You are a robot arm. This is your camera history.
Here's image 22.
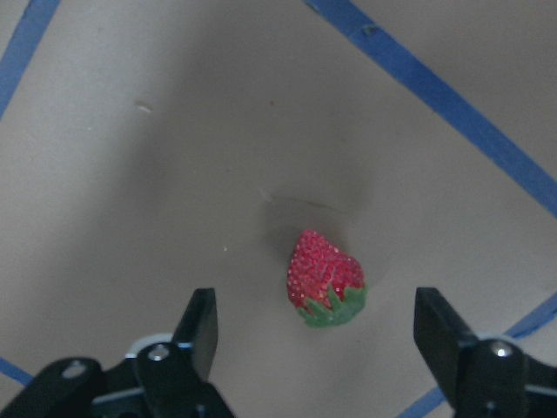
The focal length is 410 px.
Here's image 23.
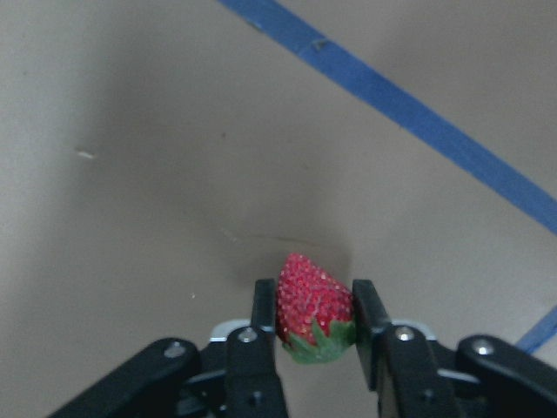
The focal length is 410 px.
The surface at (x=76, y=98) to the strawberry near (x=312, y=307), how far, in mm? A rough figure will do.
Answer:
Close to 108 millimetres.
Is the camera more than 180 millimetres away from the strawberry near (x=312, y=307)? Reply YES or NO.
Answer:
NO.
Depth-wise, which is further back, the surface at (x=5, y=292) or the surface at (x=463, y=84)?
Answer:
My answer is the surface at (x=5, y=292).
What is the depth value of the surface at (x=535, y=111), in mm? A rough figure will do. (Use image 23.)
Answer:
Somewhere near 136 millimetres.
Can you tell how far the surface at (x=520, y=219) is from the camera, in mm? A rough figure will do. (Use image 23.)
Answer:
About 149 millimetres from the camera.
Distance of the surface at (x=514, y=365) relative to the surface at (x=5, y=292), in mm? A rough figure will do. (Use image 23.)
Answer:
Roughly 184 millimetres.
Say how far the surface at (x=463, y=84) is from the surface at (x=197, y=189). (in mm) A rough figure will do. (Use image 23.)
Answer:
The distance is about 98 millimetres.
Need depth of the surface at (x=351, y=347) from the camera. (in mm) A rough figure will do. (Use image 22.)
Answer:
Somewhere near 192 millimetres.
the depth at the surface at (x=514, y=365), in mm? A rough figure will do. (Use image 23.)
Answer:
I'd say 98 millimetres.
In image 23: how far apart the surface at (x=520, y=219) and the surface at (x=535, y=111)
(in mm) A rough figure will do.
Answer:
39 millimetres or so.
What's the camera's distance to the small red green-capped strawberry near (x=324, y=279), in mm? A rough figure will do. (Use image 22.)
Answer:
Around 160 millimetres.
